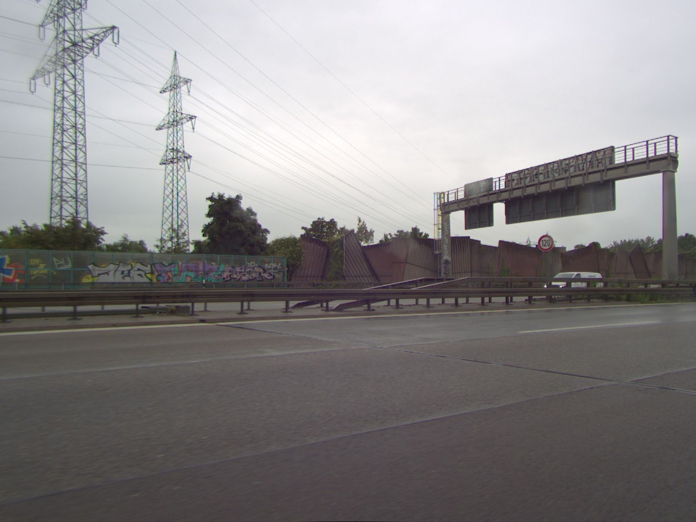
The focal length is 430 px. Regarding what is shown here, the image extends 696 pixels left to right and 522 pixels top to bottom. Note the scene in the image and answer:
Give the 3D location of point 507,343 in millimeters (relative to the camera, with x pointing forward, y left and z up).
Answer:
(8065, -3026, -1501)

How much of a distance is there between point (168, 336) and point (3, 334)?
3.16 meters

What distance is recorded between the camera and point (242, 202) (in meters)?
37.1

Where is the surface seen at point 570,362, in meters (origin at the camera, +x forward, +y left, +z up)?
(6.58, -3.46, -1.51)

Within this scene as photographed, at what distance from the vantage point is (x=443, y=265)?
135 ft

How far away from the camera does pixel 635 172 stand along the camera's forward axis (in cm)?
2595

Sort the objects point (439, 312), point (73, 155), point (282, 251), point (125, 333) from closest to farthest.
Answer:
point (125, 333), point (439, 312), point (282, 251), point (73, 155)

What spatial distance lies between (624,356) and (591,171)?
81.9 feet

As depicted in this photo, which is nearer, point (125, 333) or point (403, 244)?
point (125, 333)

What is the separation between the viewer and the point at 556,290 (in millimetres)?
18138

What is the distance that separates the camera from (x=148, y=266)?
96.2ft

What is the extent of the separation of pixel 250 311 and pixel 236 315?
2.10 feet

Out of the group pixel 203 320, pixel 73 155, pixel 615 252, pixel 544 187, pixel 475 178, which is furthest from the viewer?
pixel 615 252

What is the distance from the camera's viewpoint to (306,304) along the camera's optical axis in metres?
13.8

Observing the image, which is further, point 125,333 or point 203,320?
point 203,320

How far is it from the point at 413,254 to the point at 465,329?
31773 mm

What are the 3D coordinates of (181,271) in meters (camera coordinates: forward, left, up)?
(30.20, 11.67, -0.70)

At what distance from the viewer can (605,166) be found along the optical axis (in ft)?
91.4

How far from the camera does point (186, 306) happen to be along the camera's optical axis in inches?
454

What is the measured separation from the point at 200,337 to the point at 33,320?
434cm

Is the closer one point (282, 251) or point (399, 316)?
point (399, 316)

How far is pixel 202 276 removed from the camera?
3084 centimetres

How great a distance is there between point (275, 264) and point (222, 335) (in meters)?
25.3
